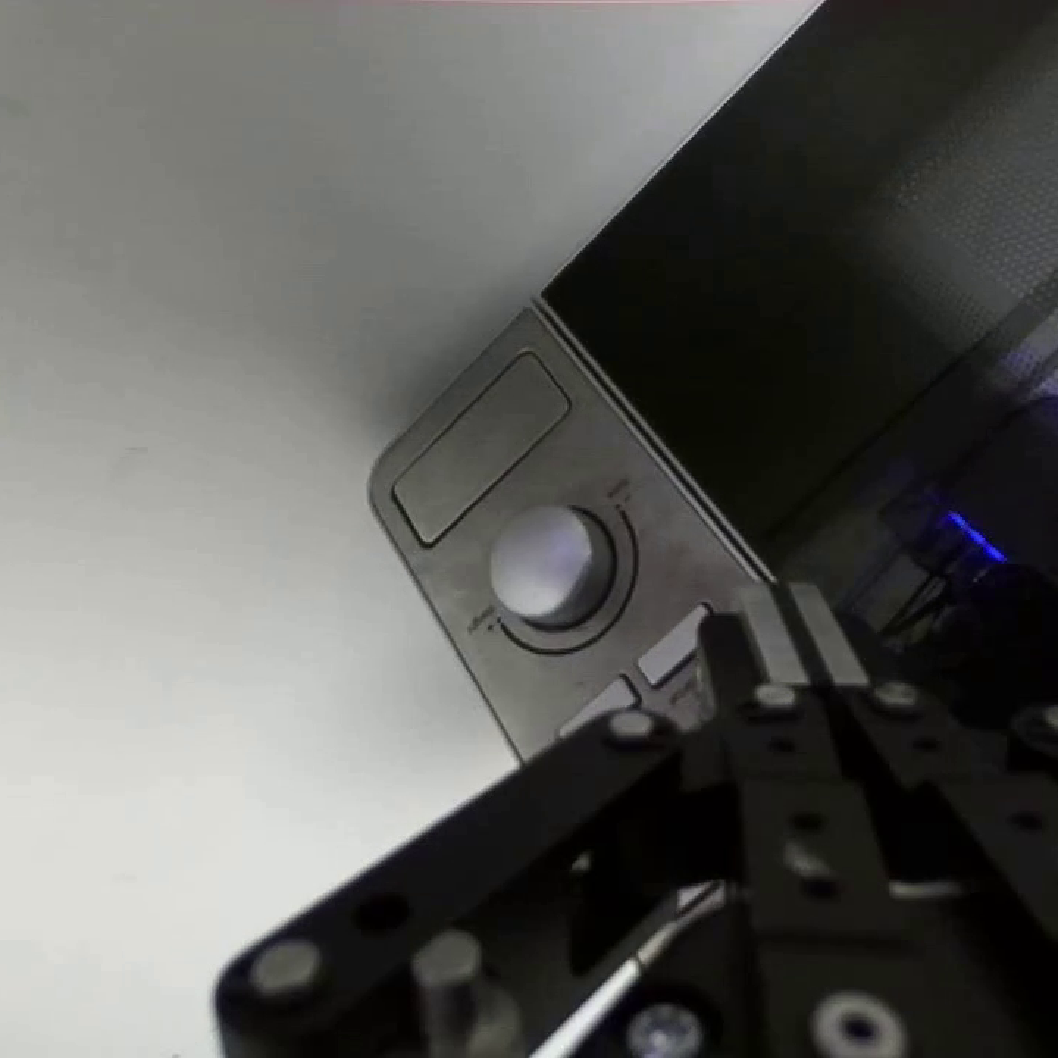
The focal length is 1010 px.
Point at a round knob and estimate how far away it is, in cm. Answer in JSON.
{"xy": [550, 567], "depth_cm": 25.1}
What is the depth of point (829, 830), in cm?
9.3
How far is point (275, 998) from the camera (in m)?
0.080
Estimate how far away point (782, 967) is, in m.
0.076
